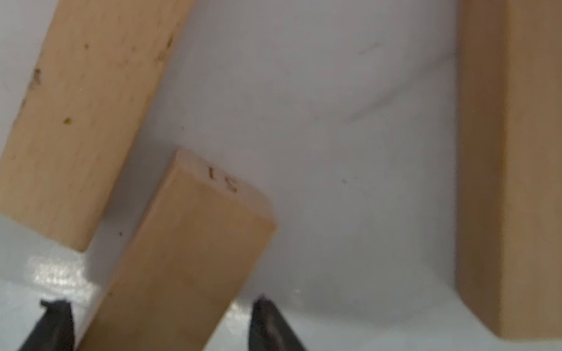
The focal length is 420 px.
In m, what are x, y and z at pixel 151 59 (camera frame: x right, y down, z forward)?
(-0.025, -0.021, 0.076)

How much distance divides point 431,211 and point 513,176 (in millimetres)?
21

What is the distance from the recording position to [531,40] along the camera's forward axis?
0.09 m

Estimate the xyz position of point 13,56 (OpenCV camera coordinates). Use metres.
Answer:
(-0.061, -0.025, 0.082)

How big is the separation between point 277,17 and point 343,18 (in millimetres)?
14

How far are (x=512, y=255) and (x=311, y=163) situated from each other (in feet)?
0.13

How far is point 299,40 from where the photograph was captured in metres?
0.09

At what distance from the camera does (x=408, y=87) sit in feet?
0.33

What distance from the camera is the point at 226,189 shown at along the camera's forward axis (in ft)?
0.30

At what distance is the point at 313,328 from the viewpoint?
120mm

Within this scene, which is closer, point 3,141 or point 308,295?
point 3,141

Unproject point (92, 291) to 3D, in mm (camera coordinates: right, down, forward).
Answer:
(-49, 28, 107)

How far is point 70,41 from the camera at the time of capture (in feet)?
0.24

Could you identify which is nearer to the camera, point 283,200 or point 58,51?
point 58,51

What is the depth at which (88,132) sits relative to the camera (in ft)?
0.26

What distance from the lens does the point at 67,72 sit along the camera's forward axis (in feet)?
0.24

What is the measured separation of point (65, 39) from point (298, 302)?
82 millimetres

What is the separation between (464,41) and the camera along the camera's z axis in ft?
0.32

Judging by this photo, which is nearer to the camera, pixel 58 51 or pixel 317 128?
pixel 58 51

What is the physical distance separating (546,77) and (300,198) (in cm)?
5.1
